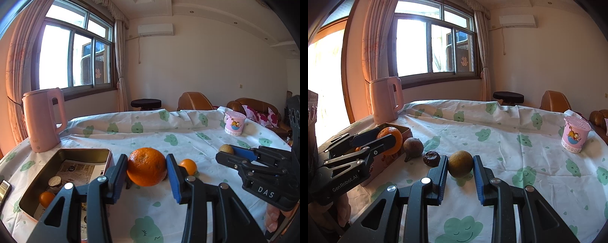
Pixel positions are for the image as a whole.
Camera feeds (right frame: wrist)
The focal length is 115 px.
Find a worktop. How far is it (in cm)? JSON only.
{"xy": [505, 131], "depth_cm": 34.3}
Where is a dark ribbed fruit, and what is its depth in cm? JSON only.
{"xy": [431, 158], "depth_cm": 22.4}
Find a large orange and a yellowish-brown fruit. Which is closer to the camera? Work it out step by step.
Large orange: at (399, 141), depth ≈ 15.4 cm
Yellowish-brown fruit: at (461, 163), depth ≈ 10.5 cm
Comparison: 10.5 < 15.4
Closer: yellowish-brown fruit
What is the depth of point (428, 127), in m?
0.385
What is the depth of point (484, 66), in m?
2.084
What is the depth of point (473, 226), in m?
0.113
